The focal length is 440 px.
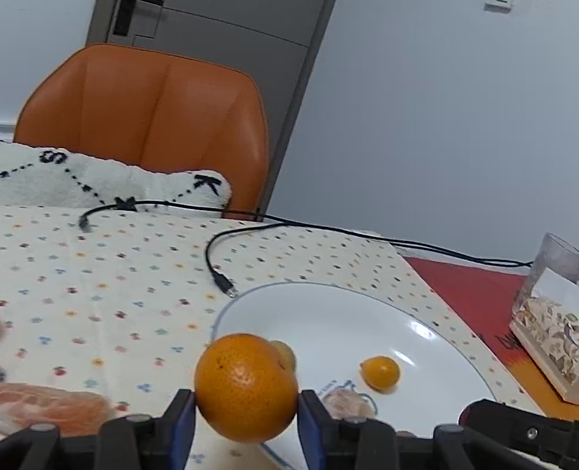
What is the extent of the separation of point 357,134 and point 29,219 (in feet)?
4.004

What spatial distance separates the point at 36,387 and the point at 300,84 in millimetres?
1705

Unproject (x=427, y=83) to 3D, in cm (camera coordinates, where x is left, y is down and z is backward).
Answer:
(-40.5, -44.9, -118.2)

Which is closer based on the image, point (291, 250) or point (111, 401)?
point (111, 401)

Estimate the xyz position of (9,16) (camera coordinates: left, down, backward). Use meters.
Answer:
(0.915, -0.793, -1.132)

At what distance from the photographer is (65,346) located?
23.9 cm

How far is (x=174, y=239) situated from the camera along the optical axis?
0.419m

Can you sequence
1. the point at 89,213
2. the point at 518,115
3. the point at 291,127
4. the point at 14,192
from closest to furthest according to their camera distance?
the point at 89,213 → the point at 14,192 → the point at 518,115 → the point at 291,127

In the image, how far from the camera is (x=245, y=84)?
791 mm

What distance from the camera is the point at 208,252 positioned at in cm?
39.3

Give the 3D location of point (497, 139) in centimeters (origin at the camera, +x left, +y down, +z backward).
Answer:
(-50.9, -24.7, -97.3)

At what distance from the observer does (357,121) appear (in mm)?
1442

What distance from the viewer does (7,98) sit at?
4.135ft

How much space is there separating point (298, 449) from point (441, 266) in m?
0.453

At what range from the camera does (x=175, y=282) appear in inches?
13.69

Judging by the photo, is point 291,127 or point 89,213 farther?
point 291,127

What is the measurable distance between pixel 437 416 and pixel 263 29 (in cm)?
159.0

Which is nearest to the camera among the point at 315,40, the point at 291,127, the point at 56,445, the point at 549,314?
the point at 56,445

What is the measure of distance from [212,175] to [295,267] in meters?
0.350

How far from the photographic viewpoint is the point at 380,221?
1.312 meters

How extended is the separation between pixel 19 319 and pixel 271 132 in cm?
161.7

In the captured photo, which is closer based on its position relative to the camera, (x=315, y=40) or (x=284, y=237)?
(x=284, y=237)

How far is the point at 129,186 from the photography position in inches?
27.30
